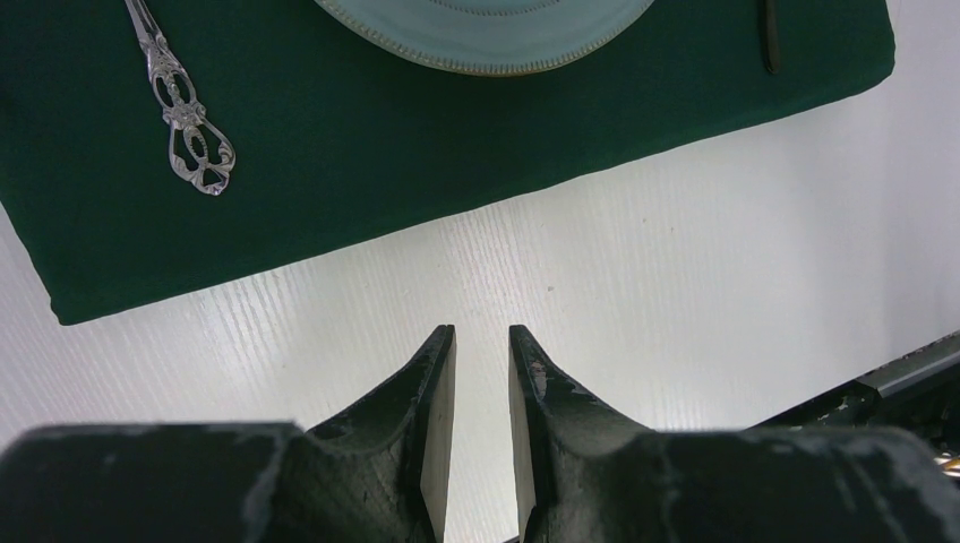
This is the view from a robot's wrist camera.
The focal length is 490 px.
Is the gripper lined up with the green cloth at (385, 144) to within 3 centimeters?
no
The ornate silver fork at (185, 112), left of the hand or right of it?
Left for the ornate silver fork at (185, 112).
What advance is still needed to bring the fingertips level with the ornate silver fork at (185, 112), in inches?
4.0 inches forward.
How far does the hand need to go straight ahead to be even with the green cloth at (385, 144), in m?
Looks like 0.112 meters.
